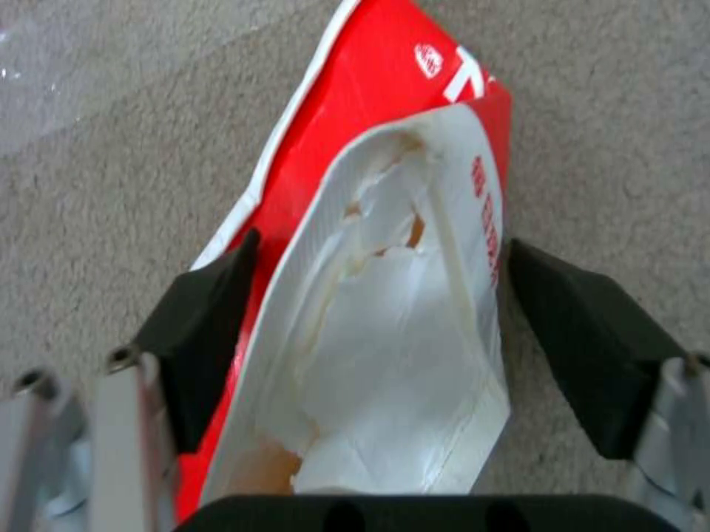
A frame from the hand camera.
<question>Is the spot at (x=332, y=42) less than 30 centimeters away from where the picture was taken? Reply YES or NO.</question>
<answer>YES</answer>
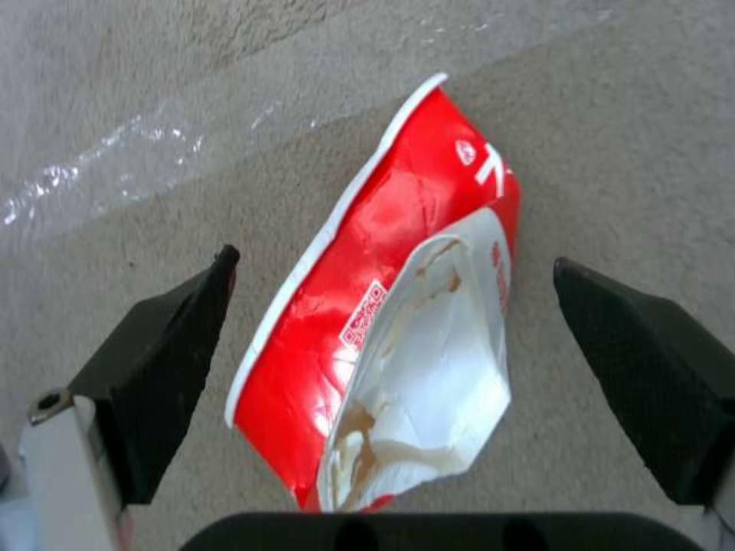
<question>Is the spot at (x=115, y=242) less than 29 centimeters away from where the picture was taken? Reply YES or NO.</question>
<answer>YES</answer>
